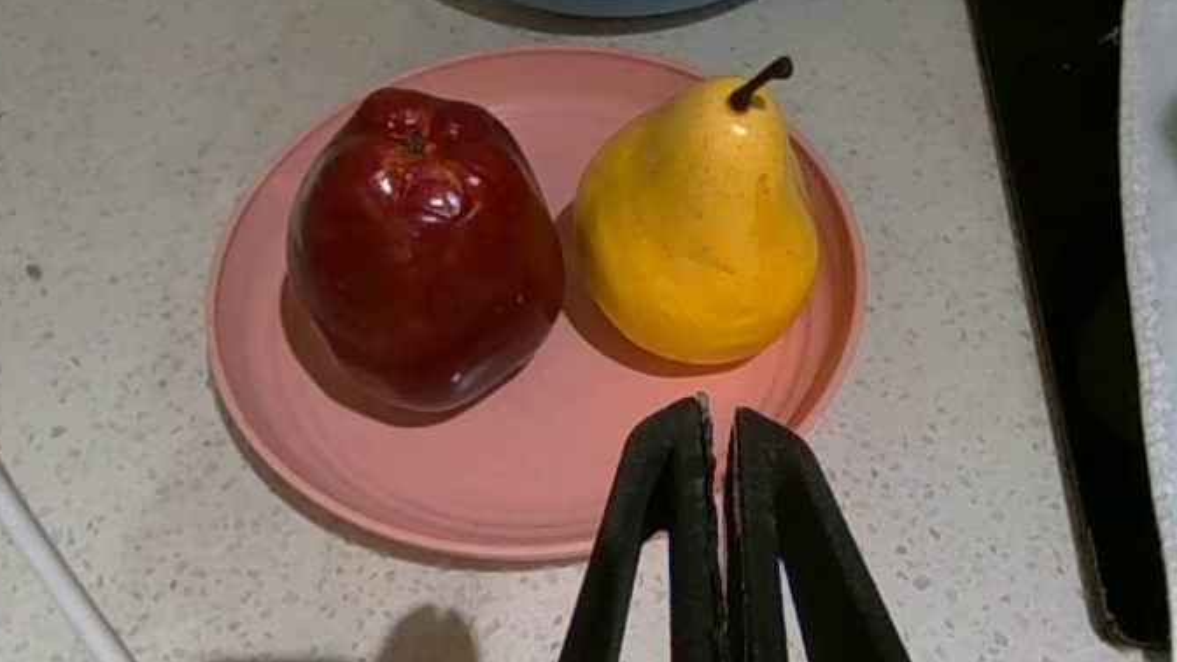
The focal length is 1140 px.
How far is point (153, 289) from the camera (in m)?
0.372
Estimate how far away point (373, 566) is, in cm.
32.0
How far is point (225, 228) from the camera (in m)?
0.347
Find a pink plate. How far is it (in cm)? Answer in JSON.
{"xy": [477, 487], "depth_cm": 32.9}
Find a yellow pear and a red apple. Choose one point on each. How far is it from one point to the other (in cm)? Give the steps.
Yellow pear: at (696, 225), depth ≈ 31.2 cm
Red apple: at (422, 239), depth ≈ 27.9 cm
Gap across the image ≈ 7.1 cm
Depth gap = 31.2 − 27.9 = 3.3 cm
Straight-line distance = √(gap across the image² + depth gap²) = √(7.1² + 3.3²) = 7.8 cm
